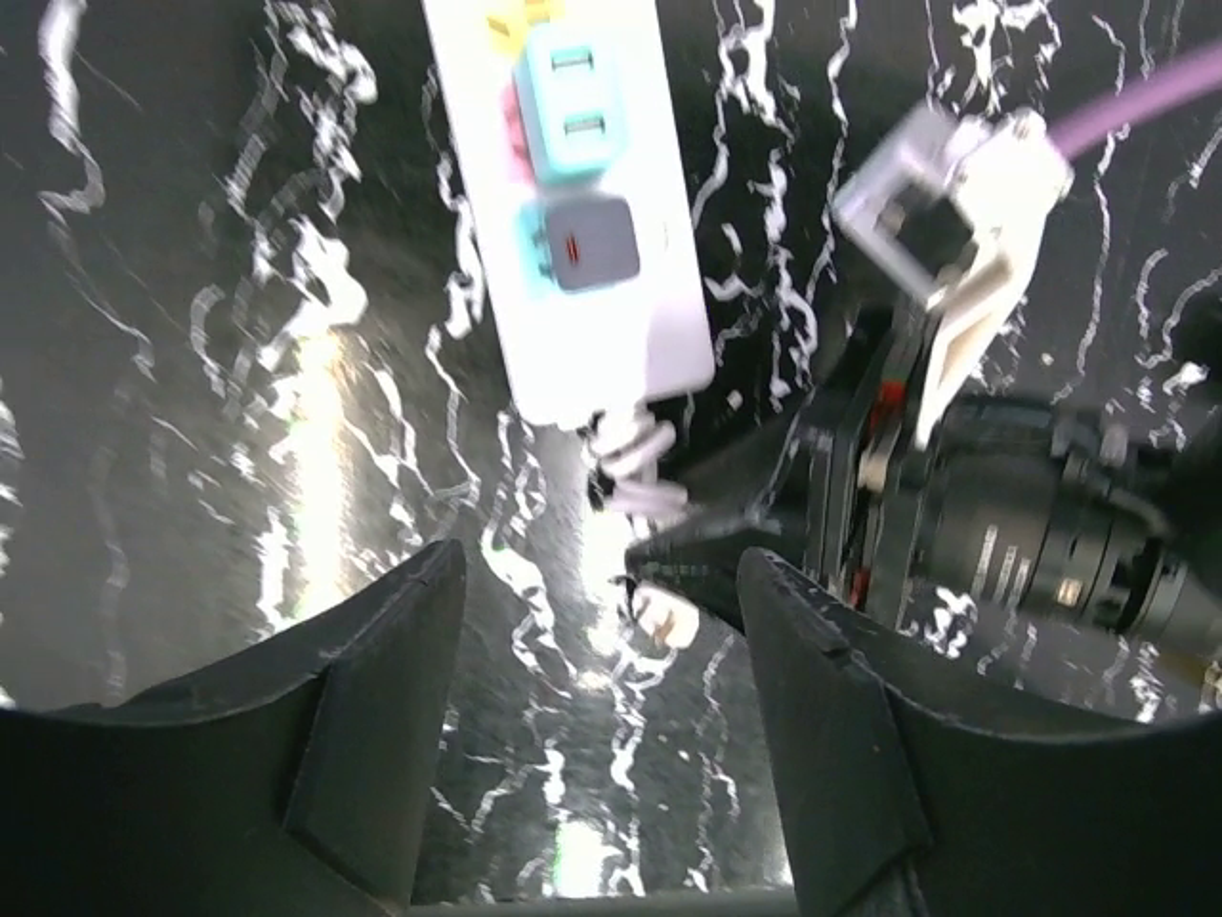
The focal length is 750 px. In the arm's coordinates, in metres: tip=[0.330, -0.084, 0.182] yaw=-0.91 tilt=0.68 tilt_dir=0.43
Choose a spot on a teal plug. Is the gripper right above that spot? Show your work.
Teal plug: pixel (569, 104)
Where the gripper would land: (533, 427)
Error right in the picture ≈ 0.004 m
Error up in the picture ≈ 0.108 m
Picture right, in the arm's axes = (cos(yaw), sin(yaw)) = (cos(-0.91), sin(-0.91)) = (0.614, -0.790)
Picture up, in the arm's axes = (-sin(yaw), cos(yaw)) = (0.790, 0.614)
Move = error right × picture right + error up × picture up = 0.004 × (0.614, -0.790) + 0.108 × (0.790, 0.614) = (0.088, 0.063) m
Goal = tip + move = (0.330, -0.084) + (0.088, 0.063) = (0.418, -0.021) m
Length of the move = √(0.088² + 0.063²) = 0.108 m
Lined up (within 0.02 m)? 0.108 ≥ 0.02, so no
